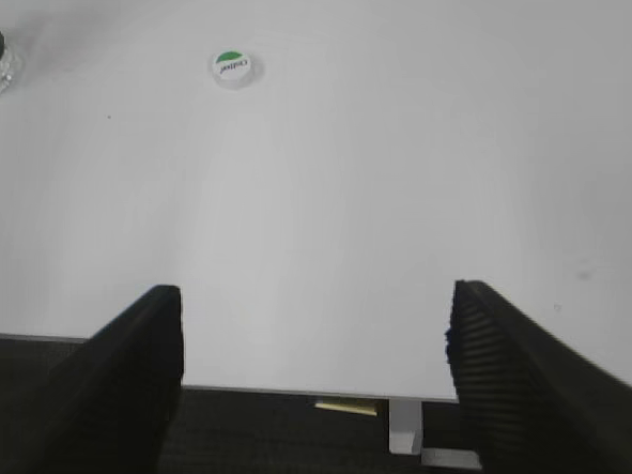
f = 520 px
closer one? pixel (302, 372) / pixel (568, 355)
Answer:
pixel (568, 355)
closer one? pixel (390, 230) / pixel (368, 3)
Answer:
pixel (390, 230)
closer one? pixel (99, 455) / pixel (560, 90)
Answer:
pixel (99, 455)
